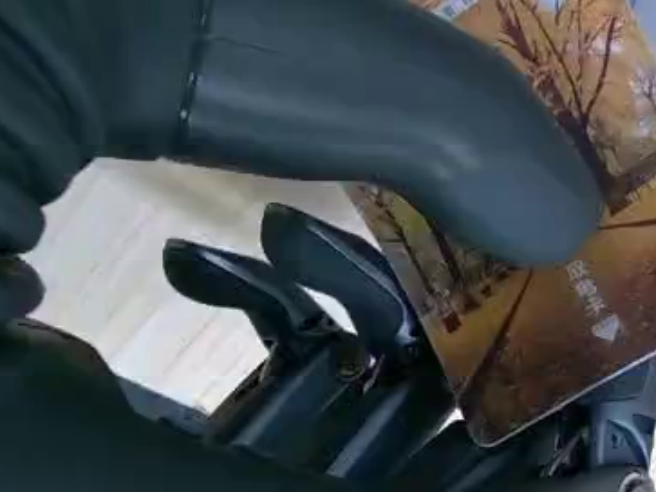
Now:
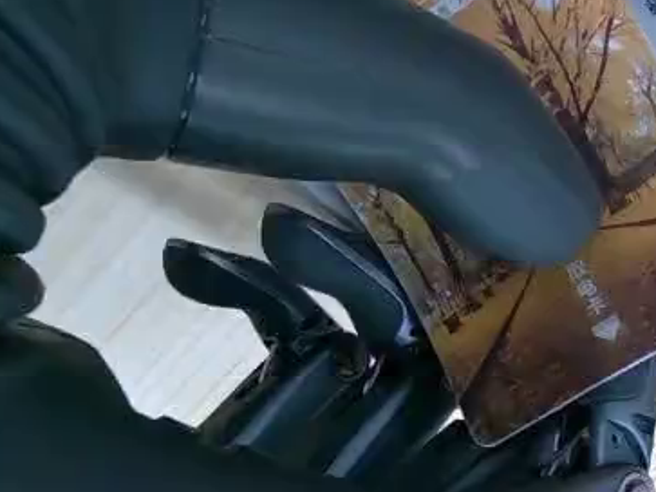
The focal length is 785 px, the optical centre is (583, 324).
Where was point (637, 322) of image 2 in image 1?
moved
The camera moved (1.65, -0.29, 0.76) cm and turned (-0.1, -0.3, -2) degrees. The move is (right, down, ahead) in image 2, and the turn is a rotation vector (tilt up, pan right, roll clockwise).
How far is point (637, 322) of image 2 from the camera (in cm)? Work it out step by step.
Match in image 1: it moved, so can't triangulate
Depth: about 11.5 cm
